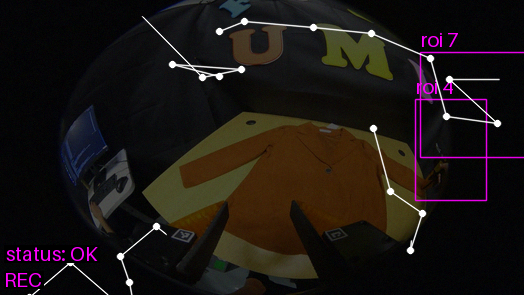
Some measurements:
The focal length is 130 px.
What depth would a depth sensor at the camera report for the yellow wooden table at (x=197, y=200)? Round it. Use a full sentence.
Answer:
From the lens, the yellow wooden table at (x=197, y=200) is about 0.31 metres away.
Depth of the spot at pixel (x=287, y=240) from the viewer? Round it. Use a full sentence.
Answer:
The spot at pixel (x=287, y=240) is at a depth of 0.21 metres.
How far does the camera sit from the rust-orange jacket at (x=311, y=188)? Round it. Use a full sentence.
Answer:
From the lens, the rust-orange jacket at (x=311, y=188) is about 0.32 metres away.
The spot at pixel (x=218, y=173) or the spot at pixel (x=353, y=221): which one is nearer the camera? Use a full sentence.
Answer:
Between the spot at pixel (x=218, y=173) and the spot at pixel (x=353, y=221), the one closer to the camera is the spot at pixel (x=353, y=221).
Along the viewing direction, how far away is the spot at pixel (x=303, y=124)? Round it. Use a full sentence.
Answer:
The z-distance from the camera to the spot at pixel (x=303, y=124) is 0.57 metres.
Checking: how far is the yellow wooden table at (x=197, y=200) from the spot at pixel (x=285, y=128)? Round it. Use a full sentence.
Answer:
The segment joining the yellow wooden table at (x=197, y=200) and the spot at pixel (x=285, y=128) has a length of 0.49 metres.
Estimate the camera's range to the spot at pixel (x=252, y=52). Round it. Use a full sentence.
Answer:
The depth of the spot at pixel (x=252, y=52) is 0.47 metres.
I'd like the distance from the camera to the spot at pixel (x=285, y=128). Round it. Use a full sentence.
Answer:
The camera's distance to the spot at pixel (x=285, y=128) comes out to 0.59 metres.
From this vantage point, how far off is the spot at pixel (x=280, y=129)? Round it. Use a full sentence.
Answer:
The depth at the spot at pixel (x=280, y=129) is 0.58 metres.
